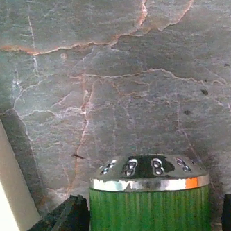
Report fingertip-to-chrome cap located at column 147, row 174 range. Answer in a sentence. The distance separating the chrome cap located at column 147, row 174 from the fingertips is 2.4 cm.
